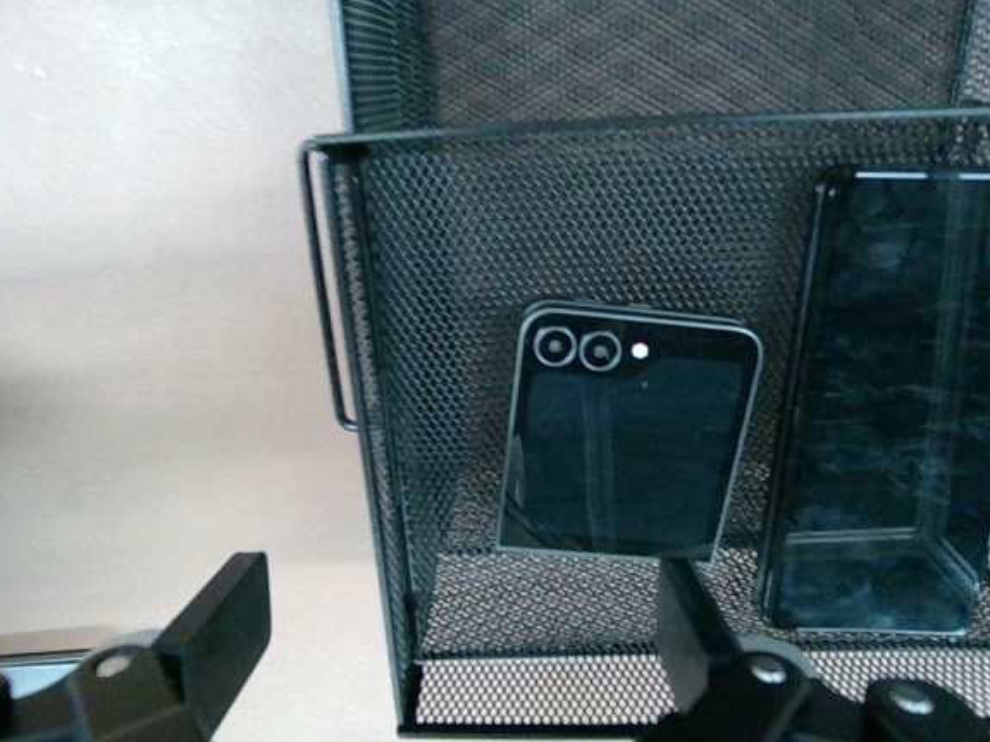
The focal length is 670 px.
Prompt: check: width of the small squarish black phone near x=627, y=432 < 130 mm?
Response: Yes.

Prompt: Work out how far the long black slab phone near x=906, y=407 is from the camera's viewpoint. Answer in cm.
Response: 19.9

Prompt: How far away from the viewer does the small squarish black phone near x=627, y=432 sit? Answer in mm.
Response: 212

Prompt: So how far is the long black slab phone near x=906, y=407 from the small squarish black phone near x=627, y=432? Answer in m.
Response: 0.084

